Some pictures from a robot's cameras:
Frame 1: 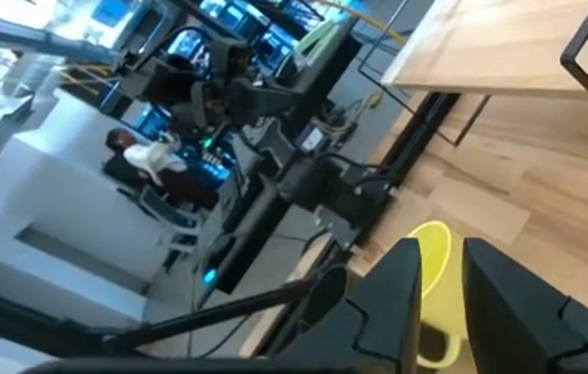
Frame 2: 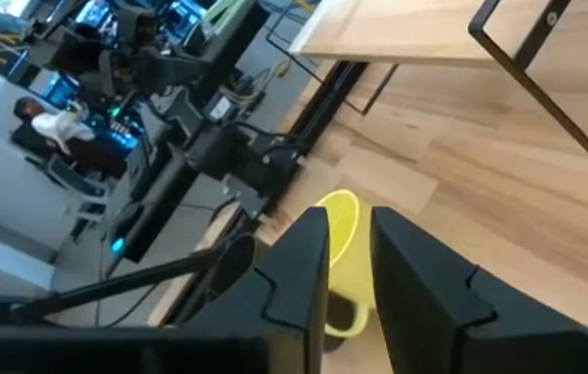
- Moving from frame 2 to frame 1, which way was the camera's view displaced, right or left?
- left
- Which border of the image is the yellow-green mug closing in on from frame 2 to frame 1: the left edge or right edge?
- right edge
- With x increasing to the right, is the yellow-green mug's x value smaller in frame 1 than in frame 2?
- no
